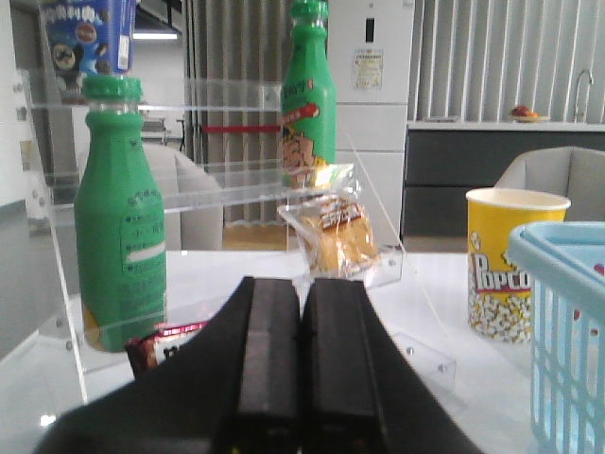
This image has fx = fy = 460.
(1) whats closer to the camera pixel (453, 431) or pixel (89, 390)
Solution: pixel (453, 431)
(2) Okay, pixel (537, 270) versus pixel (83, 49): which one's closer to the camera?
Solution: pixel (537, 270)
(3) How far from the camera would you say pixel (551, 399) is? I need it in cm.
Solution: 37.2 centimeters
(4) So how far away from us is pixel (562, 271) in this picture? I need it in cm.
Solution: 30.9 centimeters
(5) What's the z-distance of pixel (515, 439) from the camera? I need it in cm.
Solution: 42.1 centimeters
(6) Calculate the distance from pixel (537, 270) to pixel (515, 439). I need it in cm.
Solution: 18.4 centimeters
